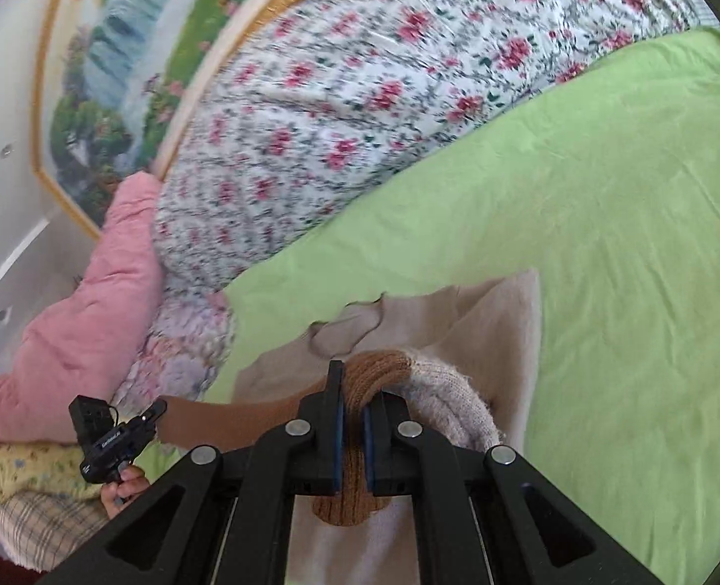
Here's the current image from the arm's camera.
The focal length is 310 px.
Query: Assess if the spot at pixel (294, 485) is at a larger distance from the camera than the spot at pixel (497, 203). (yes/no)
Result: no
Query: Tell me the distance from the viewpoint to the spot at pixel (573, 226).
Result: 22.6 cm
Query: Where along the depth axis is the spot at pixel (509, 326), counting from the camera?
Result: 20.4 cm
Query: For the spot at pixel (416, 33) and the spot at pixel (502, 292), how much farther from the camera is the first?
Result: 7.0 cm
